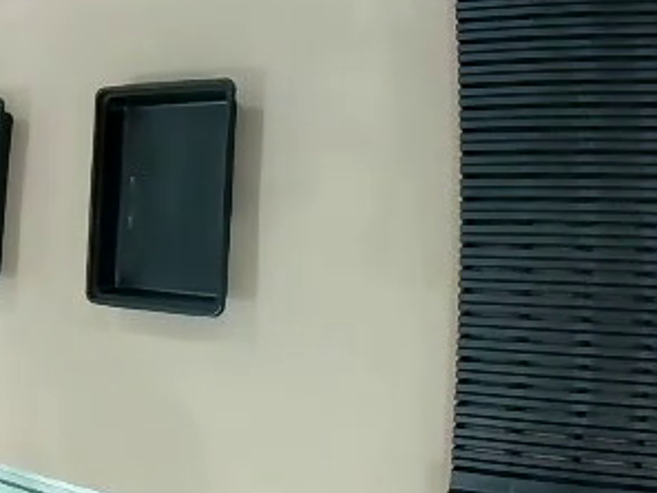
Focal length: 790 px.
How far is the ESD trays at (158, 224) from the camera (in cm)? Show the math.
Physical size ≈ 19.1 cm
Edge pixels: (154, 311), (167, 83)
Size in pixels = √((167 - 154)² + (311 - 83)²) = 228 px
Depth = focal length · physical size / size in pixels = 790 · 19.1 / 228 = 66.2 cm
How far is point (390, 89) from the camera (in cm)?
56.8
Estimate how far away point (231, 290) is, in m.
0.651
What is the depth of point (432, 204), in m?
0.558
